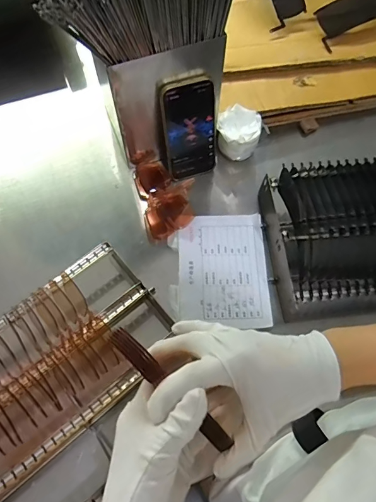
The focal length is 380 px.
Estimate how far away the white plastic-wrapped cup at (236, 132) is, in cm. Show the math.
Opposite edges: (238, 104), (238, 161)
Actual size ≈ 9.3 cm
Apparent size = 161 - 104 = 57 px
Distance = focal length × actual size / apparent size = 380 × 9.3 / 57 = 62.0 cm
